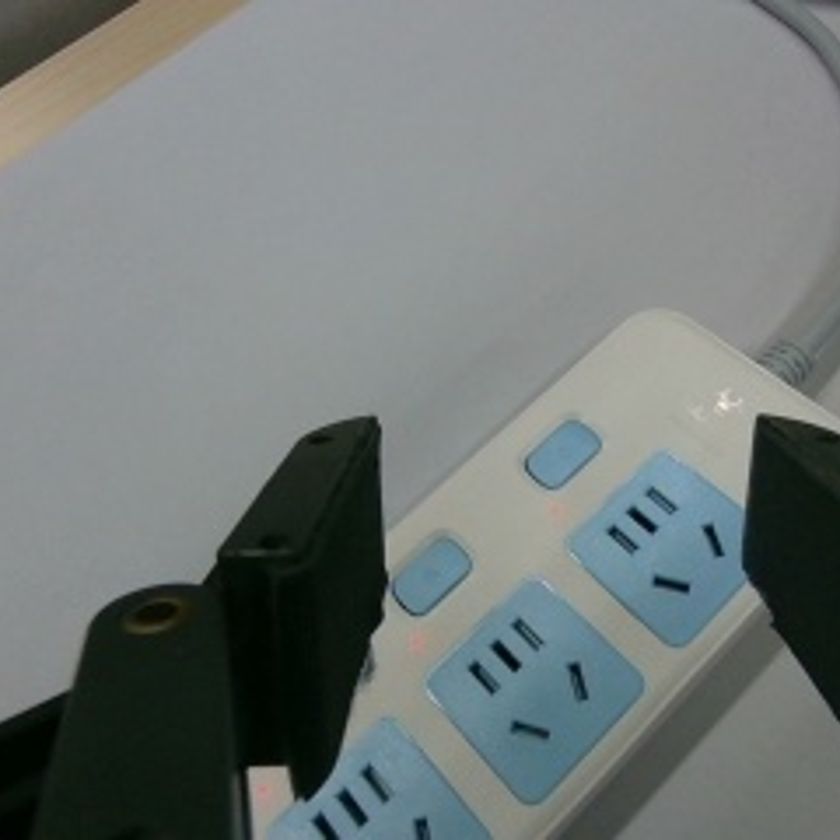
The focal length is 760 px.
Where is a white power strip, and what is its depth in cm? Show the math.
Position in the image: (572, 603)
Edge pixels: (428, 500), (646, 733)
Size in the image = sqrt((646 - 428)^2 + (733 - 500)^2) = 319 px
Actual size: about 7.0 cm
Depth = focal length * actual size / size in the image = 760 * 7.0 / 319 = 16.7 cm
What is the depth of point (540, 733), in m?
0.153
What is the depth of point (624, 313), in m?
0.239
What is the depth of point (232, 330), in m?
0.259
